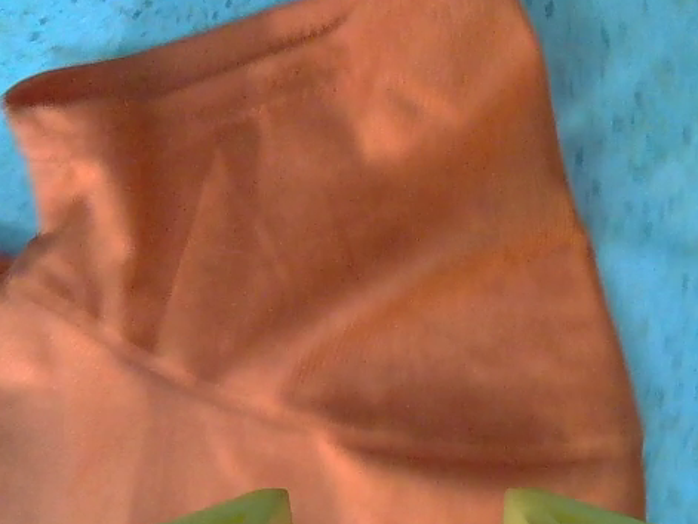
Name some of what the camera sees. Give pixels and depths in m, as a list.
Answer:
- t-shirt (326, 240): 0.160 m

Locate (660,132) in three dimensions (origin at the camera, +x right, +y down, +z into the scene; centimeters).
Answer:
(7.6, -3.2, 13.8)

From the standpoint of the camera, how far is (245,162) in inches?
6.56

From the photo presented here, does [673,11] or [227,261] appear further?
[227,261]

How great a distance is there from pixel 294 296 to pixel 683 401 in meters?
0.105

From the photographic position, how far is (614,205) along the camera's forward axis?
0.464ft

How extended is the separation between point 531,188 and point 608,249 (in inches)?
0.99

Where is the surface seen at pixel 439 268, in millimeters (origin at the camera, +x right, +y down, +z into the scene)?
(24, 2, 151)

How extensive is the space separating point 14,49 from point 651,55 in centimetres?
18.3

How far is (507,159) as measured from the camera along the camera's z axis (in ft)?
0.463

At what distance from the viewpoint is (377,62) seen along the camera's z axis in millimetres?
152

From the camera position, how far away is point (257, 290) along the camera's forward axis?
16.6 cm

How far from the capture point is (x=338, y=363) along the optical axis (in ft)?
0.531

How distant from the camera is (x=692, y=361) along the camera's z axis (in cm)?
13.7

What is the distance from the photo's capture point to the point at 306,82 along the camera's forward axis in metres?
0.162

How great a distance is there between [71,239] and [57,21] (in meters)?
0.067

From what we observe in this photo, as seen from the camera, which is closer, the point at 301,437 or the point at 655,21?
the point at 655,21
